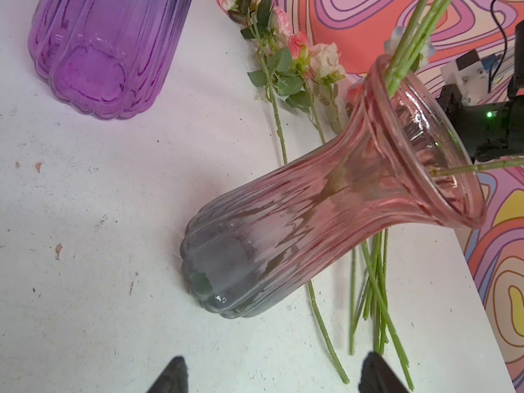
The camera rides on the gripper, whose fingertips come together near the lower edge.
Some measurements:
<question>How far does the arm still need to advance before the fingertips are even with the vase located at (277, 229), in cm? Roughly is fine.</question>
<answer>12</answer>
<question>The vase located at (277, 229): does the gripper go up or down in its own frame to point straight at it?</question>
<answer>down</answer>
